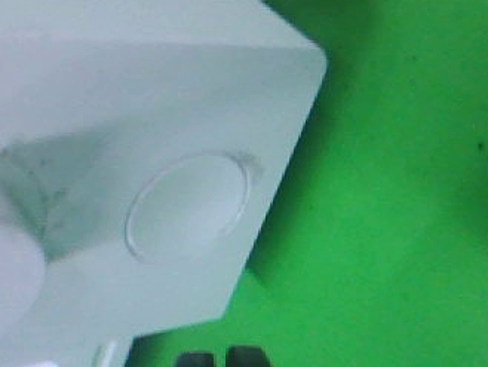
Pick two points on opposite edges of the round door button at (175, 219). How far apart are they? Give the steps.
Real span: about 3.4 cm
Endpoints: (137, 258), (235, 160)
Apparent span = sqrt((235 - 137)^2 + (258 - 160)^2) = 139 px
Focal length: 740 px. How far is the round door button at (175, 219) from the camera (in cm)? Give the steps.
Distance = focal length * real span / apparent span = 740 * 3.4 / 139 = 18.1 cm
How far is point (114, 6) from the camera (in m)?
0.154
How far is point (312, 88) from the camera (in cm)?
17.7
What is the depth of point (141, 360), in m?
0.286
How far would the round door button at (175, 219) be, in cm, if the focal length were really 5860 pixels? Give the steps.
Distance = focal length * real span / apparent span = 5860 * 3.4 / 139 = 143.3 cm
